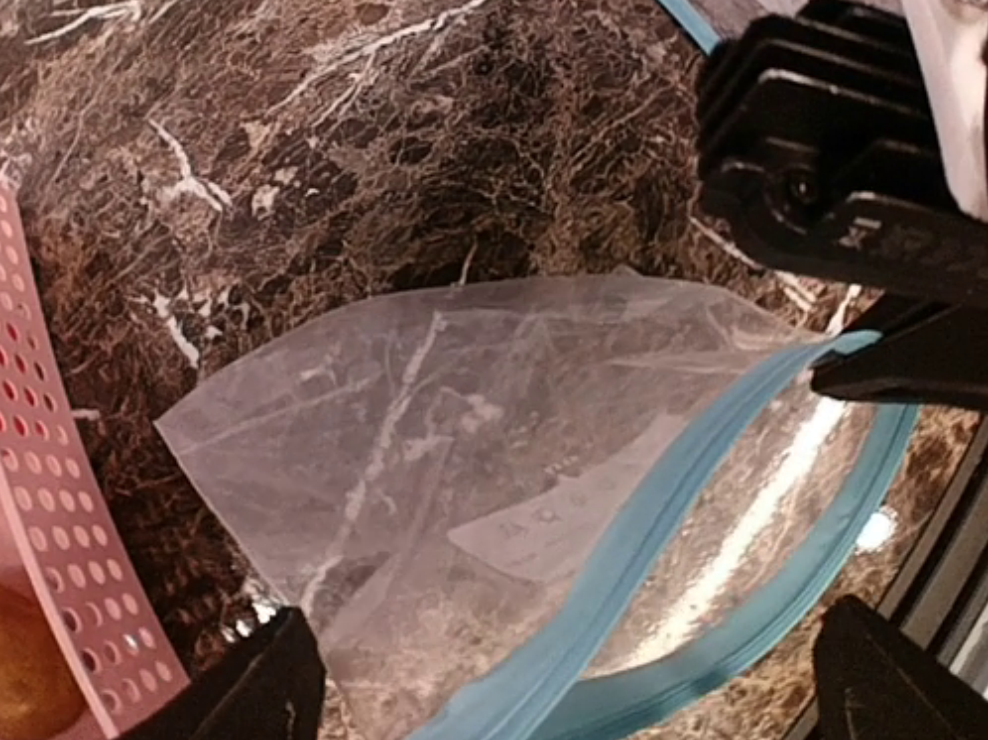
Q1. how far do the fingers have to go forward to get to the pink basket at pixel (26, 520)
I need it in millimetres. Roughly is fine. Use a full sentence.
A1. For the fingertips to be even with the pink basket, the arm must advance 59mm.

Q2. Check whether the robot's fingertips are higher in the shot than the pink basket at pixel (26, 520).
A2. No.

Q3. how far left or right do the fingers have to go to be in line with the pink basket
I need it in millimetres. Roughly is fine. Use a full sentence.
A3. Lining my fingers up with the pink basket takes a sideways move of 178mm left.

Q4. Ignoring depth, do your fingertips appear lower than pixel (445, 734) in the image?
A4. No.

